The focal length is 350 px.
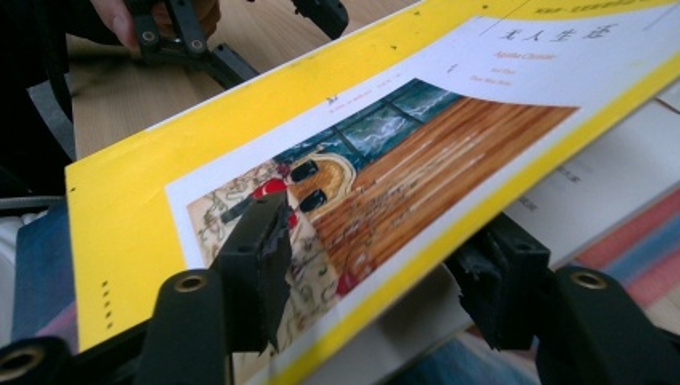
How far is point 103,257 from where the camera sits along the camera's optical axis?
0.357 feet

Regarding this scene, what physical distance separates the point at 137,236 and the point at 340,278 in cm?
7.1

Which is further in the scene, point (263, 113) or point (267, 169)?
point (263, 113)

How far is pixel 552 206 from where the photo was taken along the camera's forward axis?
0.600 ft

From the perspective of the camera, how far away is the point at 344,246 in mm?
94

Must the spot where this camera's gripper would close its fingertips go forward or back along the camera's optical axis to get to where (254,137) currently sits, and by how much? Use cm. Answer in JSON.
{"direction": "forward", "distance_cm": 3.1}

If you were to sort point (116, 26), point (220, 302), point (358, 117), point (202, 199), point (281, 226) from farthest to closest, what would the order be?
1. point (116, 26)
2. point (358, 117)
3. point (202, 199)
4. point (281, 226)
5. point (220, 302)

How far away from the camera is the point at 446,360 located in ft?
0.489

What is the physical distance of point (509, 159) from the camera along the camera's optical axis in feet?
0.346

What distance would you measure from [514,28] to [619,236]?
114mm

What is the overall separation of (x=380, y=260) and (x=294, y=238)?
0.027m

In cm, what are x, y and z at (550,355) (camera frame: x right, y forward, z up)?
(4.0, 6.5, -3.0)

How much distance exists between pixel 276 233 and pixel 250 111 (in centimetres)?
9.4

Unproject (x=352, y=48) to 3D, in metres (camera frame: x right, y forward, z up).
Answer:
(0.007, 0.179, 0.075)

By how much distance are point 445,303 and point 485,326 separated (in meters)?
0.088

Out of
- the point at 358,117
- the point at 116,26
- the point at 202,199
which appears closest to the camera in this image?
the point at 202,199

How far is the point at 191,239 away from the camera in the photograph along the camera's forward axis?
0.107 meters

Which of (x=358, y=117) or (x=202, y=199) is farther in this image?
(x=358, y=117)

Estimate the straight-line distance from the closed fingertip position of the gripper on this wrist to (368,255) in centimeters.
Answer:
2.5

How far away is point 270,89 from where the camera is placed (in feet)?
0.546

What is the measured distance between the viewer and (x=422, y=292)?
0.164 meters

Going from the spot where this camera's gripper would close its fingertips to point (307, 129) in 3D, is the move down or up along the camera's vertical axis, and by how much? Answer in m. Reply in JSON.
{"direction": "up", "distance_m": 0.034}

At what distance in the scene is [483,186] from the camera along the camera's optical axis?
0.087 metres

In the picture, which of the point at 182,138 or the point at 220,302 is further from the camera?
the point at 182,138

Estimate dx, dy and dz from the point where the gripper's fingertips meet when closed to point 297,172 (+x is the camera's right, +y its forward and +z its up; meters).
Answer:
(-0.023, 0.009, 0.016)

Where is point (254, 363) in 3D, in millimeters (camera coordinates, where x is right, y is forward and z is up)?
(-20, 81, -40)

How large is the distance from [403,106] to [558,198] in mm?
107
